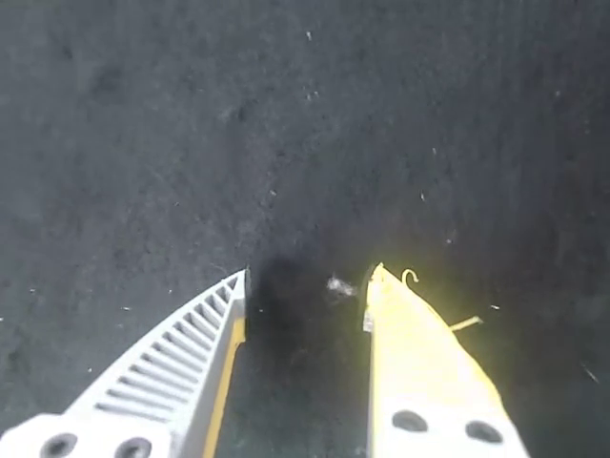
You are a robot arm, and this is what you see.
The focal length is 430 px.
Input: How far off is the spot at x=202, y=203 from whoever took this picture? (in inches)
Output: 5.5 inches
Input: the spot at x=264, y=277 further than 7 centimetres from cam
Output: Yes
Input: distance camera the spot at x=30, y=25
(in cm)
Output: 15.7 centimetres
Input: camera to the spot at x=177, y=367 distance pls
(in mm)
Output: 86 millimetres
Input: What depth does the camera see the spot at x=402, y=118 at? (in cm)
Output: 13.1 centimetres
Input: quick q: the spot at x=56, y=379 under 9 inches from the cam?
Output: Yes
